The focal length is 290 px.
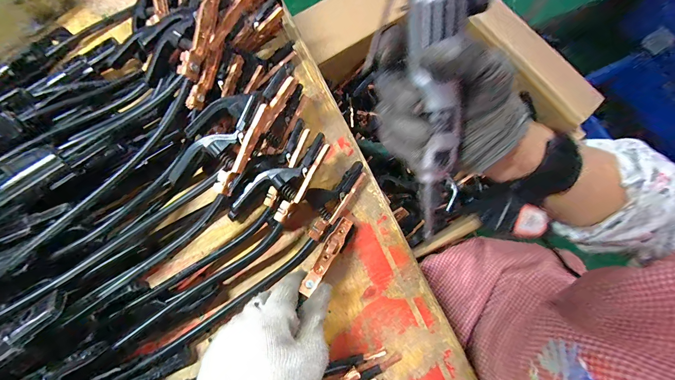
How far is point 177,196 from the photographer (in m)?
0.330

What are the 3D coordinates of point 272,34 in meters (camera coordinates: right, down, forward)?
(-0.086, -0.207, 0.383)

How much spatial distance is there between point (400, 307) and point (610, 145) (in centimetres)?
24.7

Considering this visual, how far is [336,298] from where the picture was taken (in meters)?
0.310

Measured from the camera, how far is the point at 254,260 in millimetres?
323

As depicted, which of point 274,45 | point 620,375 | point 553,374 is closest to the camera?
point 620,375

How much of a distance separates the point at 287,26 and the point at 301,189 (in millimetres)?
253

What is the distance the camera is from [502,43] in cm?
50.1

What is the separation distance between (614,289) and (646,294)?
2.9 cm

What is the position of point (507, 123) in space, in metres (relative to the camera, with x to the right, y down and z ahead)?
(0.118, -0.046, 0.200)

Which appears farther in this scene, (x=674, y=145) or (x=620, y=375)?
(x=674, y=145)

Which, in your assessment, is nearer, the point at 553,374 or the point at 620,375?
the point at 620,375

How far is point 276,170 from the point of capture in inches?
11.69

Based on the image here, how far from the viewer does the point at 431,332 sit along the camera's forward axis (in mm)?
302

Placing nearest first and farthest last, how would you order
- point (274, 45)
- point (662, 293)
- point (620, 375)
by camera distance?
point (620, 375) < point (662, 293) < point (274, 45)

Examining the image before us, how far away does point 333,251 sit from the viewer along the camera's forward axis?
292mm

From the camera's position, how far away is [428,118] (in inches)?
7.54

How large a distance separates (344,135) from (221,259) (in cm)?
20.3

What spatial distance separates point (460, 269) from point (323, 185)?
233 mm

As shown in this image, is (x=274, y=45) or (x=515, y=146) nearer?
(x=515, y=146)

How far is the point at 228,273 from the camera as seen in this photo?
318 millimetres

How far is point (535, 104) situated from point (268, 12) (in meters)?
0.463

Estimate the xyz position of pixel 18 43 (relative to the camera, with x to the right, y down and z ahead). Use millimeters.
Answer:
(-424, -195, 384)
